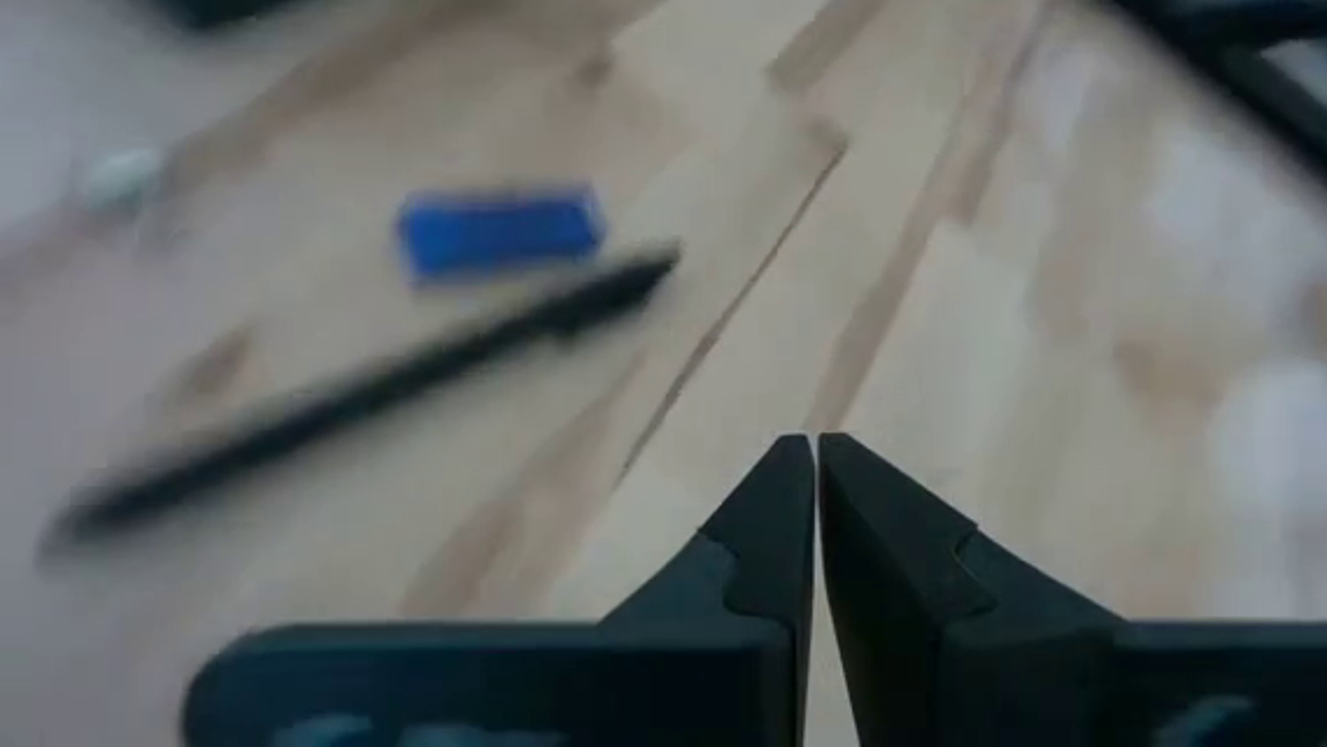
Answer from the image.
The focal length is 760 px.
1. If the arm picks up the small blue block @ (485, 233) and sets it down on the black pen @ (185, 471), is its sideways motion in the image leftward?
yes
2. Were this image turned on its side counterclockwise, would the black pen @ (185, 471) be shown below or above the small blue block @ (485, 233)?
below
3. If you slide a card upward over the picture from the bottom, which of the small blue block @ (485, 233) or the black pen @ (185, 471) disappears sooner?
the black pen
